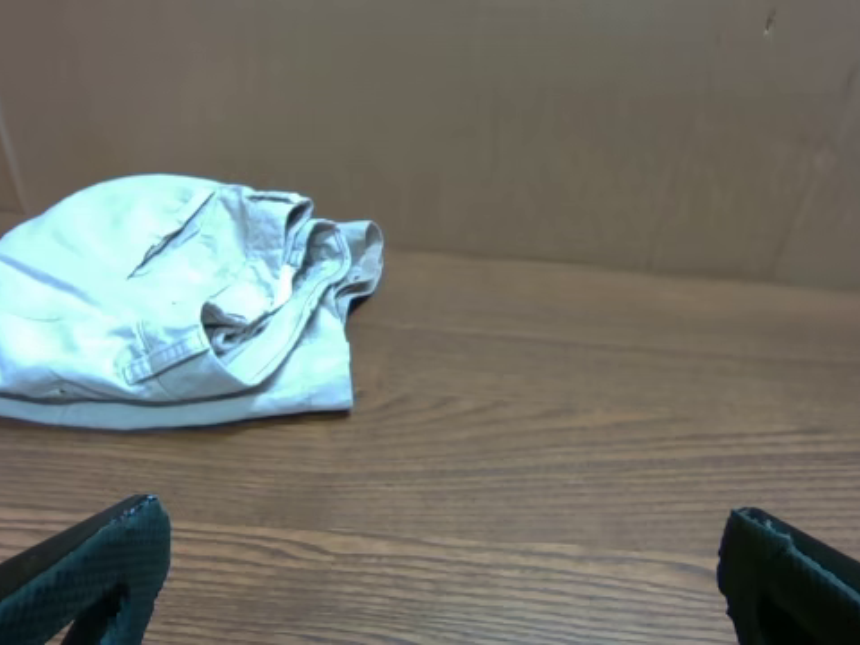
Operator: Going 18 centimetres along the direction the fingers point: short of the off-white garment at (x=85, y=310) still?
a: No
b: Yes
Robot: b
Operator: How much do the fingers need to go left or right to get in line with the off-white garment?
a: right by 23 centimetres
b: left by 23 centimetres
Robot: b
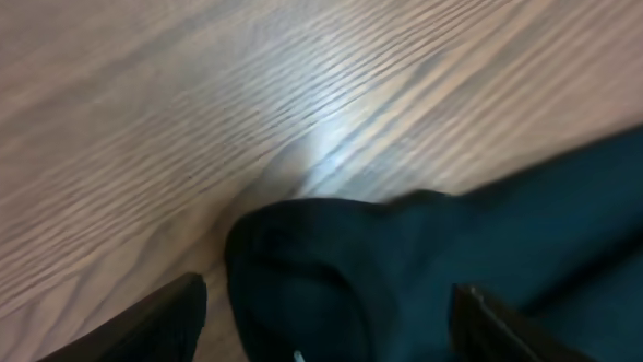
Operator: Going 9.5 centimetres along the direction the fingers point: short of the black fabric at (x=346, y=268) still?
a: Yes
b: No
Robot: b
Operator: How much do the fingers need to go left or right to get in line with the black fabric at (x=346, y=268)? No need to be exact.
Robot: Right by 1 centimetre.
